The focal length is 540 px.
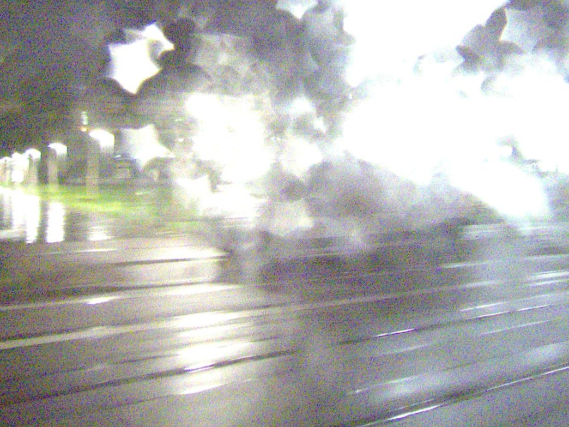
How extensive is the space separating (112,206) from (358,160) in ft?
40.7

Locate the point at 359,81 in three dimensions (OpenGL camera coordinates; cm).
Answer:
(662, 1119, -4741)

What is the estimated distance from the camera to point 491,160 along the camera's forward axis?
30524mm

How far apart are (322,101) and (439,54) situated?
5501 centimetres

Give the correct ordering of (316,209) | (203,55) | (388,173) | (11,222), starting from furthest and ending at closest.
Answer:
(203,55) → (11,222) → (388,173) → (316,209)

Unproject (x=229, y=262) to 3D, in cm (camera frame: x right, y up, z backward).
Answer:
(-104, -87, -1007)

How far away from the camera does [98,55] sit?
70.3ft

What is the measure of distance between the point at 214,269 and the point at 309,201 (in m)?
2.18

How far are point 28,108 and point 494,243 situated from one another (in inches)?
1252

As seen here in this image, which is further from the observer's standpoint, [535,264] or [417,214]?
[417,214]

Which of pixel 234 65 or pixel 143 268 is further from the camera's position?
pixel 234 65

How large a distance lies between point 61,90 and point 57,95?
74 cm

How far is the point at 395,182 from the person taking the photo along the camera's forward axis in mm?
11271

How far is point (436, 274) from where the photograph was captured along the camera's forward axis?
8982mm

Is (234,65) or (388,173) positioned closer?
(388,173)

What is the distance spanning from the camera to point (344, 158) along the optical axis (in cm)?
1052

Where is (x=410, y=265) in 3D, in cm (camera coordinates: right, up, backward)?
(227, -90, -1006)

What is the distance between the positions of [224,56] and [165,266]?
9.87 metres

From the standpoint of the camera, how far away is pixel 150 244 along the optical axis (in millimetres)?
11571

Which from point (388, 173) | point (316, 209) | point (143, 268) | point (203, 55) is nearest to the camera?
point (143, 268)

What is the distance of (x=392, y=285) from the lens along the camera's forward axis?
1133 cm

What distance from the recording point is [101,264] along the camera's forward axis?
926 cm

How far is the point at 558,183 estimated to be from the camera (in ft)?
91.5
